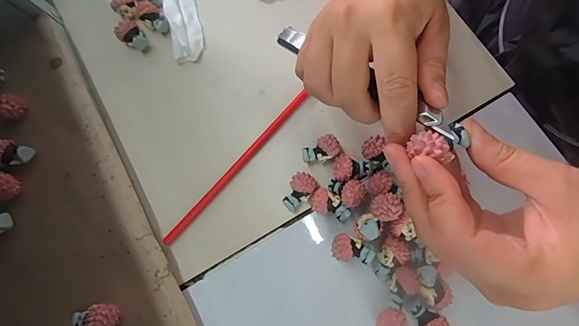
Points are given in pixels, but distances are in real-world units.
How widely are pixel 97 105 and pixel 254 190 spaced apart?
0.148 m

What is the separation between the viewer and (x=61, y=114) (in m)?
0.283

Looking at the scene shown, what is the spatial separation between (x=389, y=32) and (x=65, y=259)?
0.269 m

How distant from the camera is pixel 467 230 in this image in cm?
12.1

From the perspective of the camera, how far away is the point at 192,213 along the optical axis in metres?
0.260

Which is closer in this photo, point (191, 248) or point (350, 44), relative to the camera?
point (350, 44)

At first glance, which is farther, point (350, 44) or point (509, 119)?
point (509, 119)

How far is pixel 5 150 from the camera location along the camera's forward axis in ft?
0.875

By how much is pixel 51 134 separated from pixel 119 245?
11.1cm

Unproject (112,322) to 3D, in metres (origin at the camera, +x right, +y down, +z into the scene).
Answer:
(-0.114, 0.104, 0.231)

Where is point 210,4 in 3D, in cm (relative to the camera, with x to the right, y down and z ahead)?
(-7.1, -14.5, 30.0)

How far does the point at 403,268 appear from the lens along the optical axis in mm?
216

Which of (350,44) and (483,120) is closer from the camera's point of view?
(350,44)

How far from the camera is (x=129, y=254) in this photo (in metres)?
0.247

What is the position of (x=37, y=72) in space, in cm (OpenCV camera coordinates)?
(-21.1, -7.7, 29.5)

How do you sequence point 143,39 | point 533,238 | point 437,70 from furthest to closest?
point 143,39 → point 437,70 → point 533,238

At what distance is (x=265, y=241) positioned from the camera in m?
0.251

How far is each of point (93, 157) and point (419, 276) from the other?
255mm

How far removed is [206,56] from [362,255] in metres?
0.210

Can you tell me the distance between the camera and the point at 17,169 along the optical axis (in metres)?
0.274

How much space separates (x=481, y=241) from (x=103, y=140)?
0.882 ft

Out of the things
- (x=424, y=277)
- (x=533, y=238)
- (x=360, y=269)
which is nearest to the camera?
(x=533, y=238)

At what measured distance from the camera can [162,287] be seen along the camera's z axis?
0.789 feet
